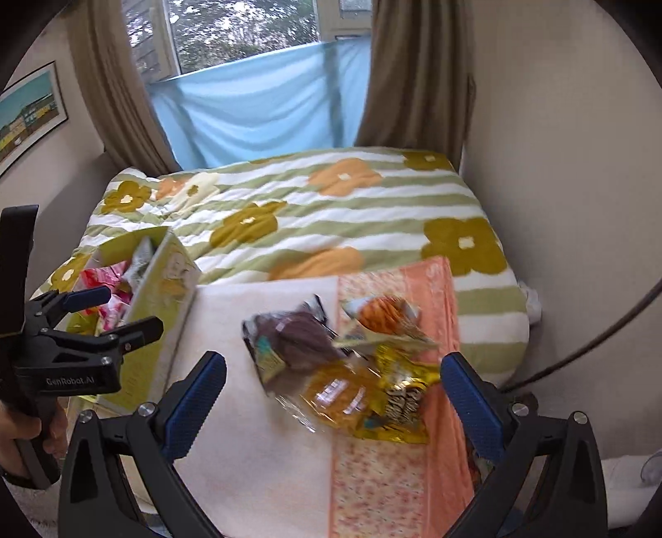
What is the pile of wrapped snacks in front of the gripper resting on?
A white and pink-orange cloth

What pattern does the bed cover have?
It has green and white stripes with large flowers on it.

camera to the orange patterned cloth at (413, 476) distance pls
roughly 20.9 cm

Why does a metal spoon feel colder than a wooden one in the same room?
Metal conducts heat away from your hand faster than wood does.

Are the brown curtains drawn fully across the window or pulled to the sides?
The brown curtains are pulled to the sides.

